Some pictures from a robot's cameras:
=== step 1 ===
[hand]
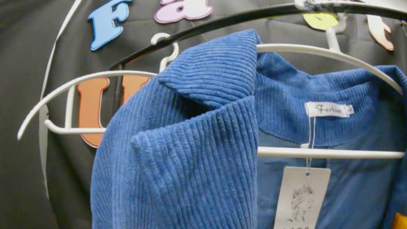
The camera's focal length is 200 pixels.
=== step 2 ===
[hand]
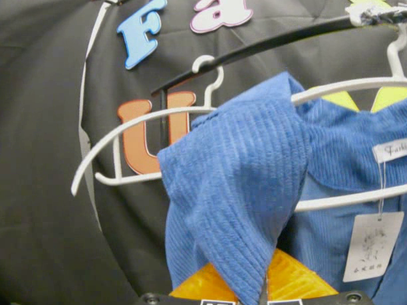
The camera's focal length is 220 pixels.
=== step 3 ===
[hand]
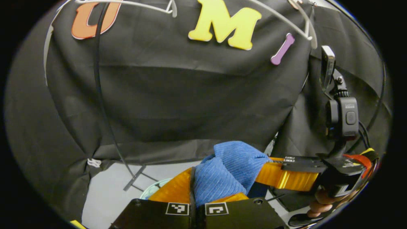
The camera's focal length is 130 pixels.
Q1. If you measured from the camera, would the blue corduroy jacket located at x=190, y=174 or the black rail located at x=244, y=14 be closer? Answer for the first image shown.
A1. Pretty sure it's the blue corduroy jacket.

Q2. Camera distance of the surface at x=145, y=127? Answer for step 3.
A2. Somewhere near 27.3 inches.

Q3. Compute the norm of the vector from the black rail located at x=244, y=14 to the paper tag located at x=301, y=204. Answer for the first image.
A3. 9.2 inches

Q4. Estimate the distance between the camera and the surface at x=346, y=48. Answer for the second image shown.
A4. It's roughly 17.4 inches from the lens.

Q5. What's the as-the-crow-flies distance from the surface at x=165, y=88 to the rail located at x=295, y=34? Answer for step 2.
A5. Estimated: 11.1 inches.

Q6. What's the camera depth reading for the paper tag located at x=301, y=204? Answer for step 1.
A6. About 5.4 inches.

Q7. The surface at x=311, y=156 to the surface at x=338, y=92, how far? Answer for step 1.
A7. Somewhere around 3.1 inches.

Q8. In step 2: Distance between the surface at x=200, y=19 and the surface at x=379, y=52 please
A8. Around 23.6 inches.

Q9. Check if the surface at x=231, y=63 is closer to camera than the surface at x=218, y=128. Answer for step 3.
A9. yes

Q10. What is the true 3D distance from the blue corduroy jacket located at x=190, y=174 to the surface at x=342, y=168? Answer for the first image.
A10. Just about 5.9 inches.

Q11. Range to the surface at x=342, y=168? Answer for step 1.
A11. About 5.6 inches from the camera.

